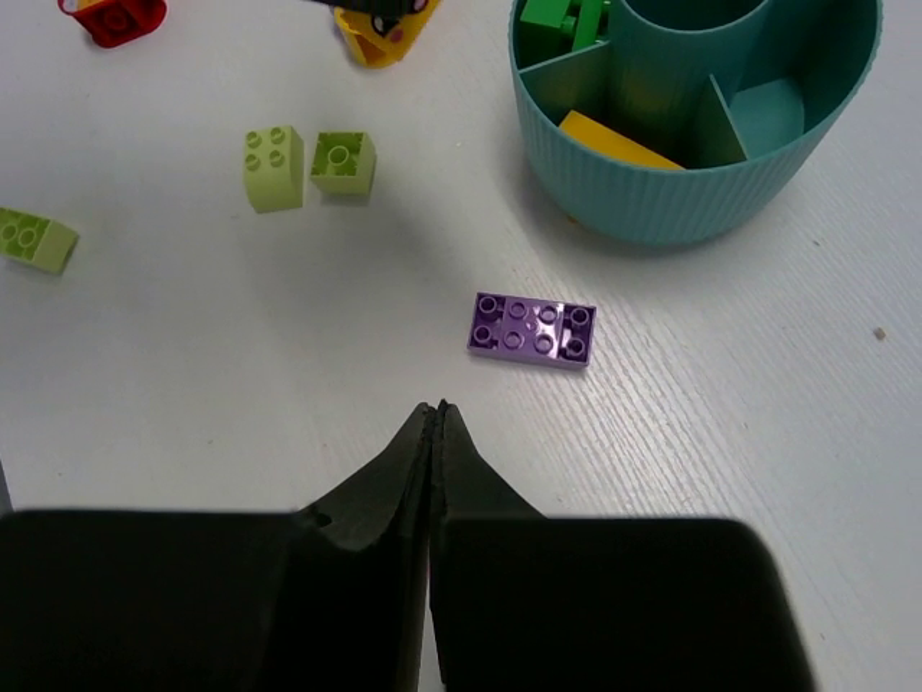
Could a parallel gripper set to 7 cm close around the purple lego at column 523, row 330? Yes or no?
yes
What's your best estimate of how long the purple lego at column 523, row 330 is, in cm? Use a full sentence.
Measured end to end, the purple lego at column 523, row 330 is approximately 6 cm.
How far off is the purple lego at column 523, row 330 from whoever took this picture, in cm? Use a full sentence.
From the viewpoint of this photo, the purple lego at column 523, row 330 is 29 cm away.
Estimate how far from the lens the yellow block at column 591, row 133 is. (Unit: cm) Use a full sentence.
The camera is separated from the yellow block at column 591, row 133 by 26 cm.
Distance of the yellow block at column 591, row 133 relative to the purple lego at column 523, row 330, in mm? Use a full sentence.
The actual distance between the purple lego at column 523, row 330 and the yellow block at column 591, row 133 is close to 100 mm.
